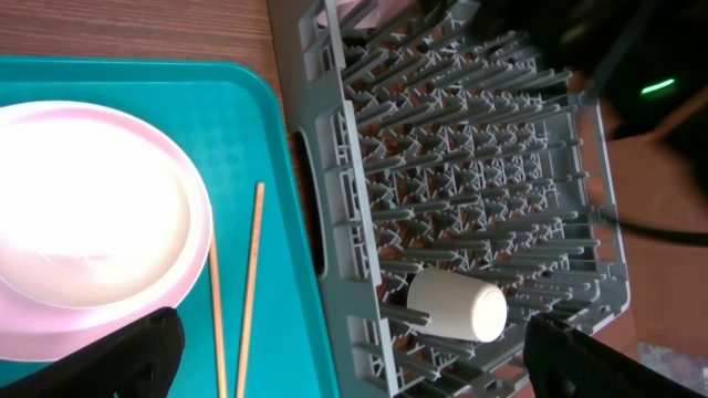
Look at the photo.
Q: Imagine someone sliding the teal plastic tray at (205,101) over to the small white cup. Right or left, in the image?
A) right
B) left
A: A)
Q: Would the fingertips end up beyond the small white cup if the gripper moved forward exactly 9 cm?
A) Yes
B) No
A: B)
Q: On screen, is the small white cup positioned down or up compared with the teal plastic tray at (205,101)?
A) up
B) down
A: B)
